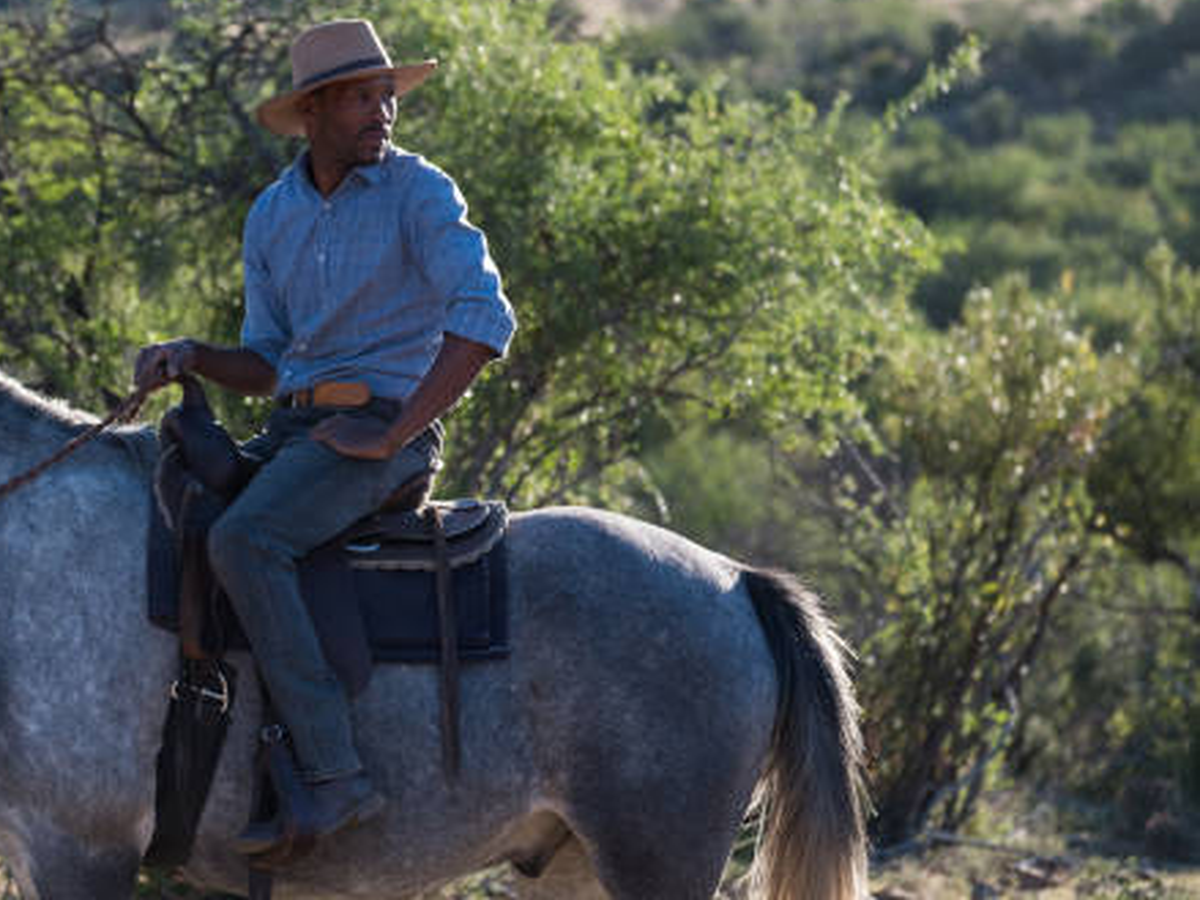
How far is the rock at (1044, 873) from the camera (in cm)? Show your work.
Endpoints: (1011, 870), (1070, 870)
Physical size ≈ 30.1 cm
Size in pixels = 1070 - 1011 = 59 px
Focal length ≈ 3270 px
Depth = focal length × physical size / size in pixels = 3270 × 30.1 / 59 = 1668.3 cm
